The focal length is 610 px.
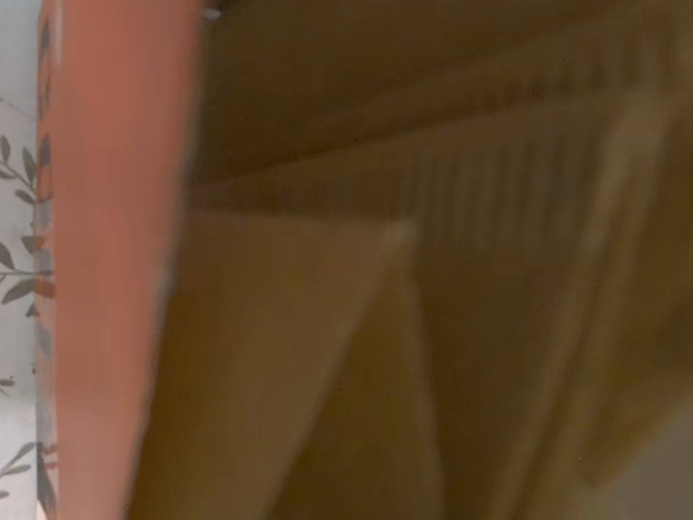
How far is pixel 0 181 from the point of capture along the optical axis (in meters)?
0.12

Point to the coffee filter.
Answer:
[313, 463]

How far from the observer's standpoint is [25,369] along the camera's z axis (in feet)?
0.39

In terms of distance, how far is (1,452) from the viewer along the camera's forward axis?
11.6 cm

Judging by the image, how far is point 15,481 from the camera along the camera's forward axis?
118 mm
